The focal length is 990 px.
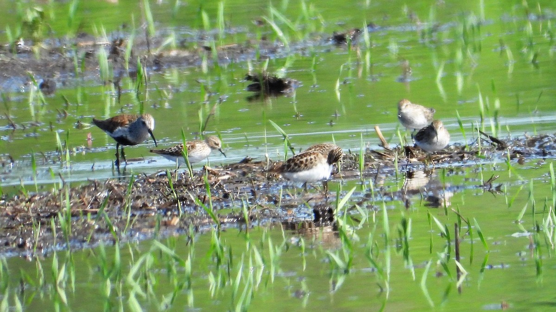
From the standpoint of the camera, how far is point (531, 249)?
6.92 meters

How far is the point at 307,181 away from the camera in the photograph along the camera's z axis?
9.32 meters

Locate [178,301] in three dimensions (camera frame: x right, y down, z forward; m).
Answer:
(-0.63, 0.92, 6.27)

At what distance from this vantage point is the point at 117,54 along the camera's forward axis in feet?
61.8

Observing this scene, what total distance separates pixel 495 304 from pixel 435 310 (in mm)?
365

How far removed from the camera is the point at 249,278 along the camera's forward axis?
585cm

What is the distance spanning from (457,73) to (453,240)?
8531 millimetres

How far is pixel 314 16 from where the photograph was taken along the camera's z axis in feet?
75.4

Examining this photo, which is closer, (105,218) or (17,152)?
(105,218)

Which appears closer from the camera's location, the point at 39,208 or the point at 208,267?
the point at 208,267

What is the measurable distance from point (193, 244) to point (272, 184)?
2.31 metres

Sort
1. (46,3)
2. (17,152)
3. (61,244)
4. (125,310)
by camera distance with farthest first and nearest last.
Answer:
1. (46,3)
2. (17,152)
3. (61,244)
4. (125,310)

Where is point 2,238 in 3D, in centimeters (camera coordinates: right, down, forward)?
(-225, 67, 808)

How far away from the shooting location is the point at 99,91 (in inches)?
655

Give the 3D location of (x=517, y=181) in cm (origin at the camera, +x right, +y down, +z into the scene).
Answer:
(221, 23, 912)

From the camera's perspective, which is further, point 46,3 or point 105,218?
point 46,3

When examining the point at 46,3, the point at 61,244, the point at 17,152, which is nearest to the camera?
the point at 61,244

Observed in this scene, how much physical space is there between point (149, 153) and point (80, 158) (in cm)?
98

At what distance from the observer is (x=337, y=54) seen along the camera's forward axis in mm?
18562

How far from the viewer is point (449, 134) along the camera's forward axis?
1155 centimetres

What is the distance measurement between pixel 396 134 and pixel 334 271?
4.15 metres

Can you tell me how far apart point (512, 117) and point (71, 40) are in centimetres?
1160

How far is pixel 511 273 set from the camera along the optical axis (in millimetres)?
6461
